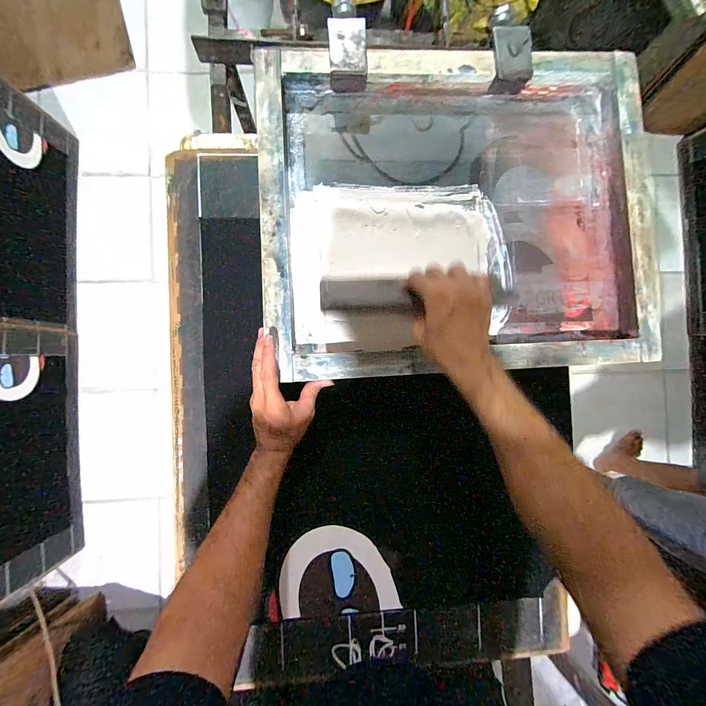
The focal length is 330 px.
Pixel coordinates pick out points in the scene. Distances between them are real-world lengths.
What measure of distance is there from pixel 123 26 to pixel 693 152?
7.530 feet

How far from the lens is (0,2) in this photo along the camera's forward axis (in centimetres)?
120.3

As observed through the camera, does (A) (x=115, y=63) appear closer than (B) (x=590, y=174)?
No

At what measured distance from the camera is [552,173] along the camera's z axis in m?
0.511

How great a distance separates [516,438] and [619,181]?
1.499 ft

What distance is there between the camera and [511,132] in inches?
20.19

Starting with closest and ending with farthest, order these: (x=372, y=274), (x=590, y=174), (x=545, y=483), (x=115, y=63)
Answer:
(x=545, y=483), (x=372, y=274), (x=590, y=174), (x=115, y=63)

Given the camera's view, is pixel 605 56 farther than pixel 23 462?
No

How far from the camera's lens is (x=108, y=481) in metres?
1.334

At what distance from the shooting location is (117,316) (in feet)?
4.482

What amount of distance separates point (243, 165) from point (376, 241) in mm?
231

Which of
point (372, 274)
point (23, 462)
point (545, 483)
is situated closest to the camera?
point (545, 483)

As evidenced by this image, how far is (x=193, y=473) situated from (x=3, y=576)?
3.349 feet

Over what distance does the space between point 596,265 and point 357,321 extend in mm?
387

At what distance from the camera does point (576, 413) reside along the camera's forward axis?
1405 mm

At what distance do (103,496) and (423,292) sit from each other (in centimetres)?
157.8

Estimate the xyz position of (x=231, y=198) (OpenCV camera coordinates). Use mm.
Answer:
(-184, -234, 492)

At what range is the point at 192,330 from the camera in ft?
1.581

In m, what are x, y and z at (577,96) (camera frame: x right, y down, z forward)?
(0.356, -0.408, 0.516)

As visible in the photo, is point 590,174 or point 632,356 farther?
point 590,174

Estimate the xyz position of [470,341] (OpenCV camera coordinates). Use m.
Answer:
(0.125, -0.012, 0.347)

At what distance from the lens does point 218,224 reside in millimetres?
489

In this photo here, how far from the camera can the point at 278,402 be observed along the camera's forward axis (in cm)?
41.4
